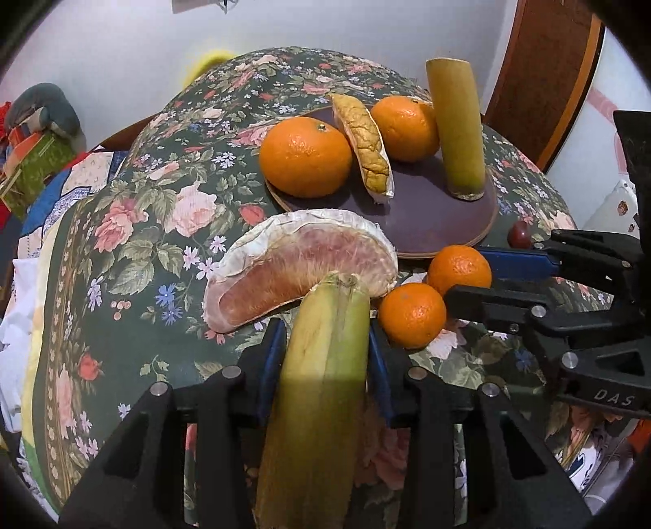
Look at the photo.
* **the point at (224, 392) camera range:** 0.065 m
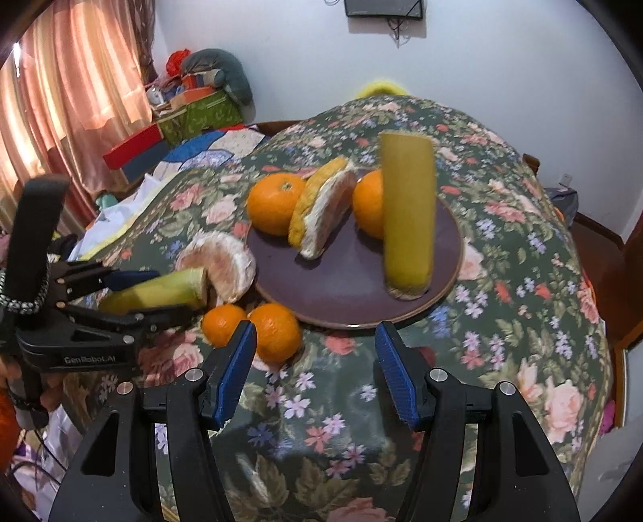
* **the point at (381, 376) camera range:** 0.139 m
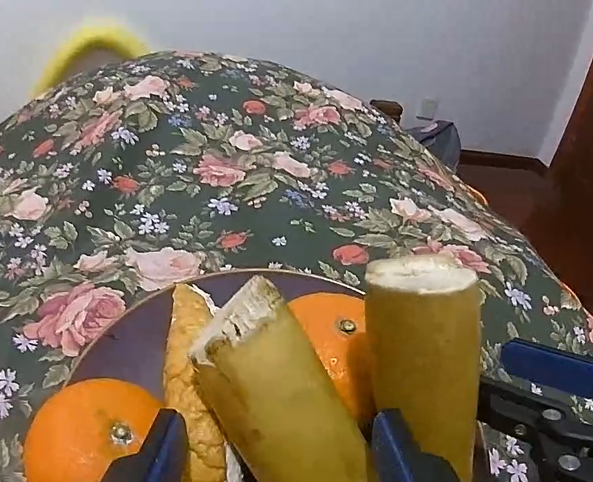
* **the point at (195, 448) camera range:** 0.117 m
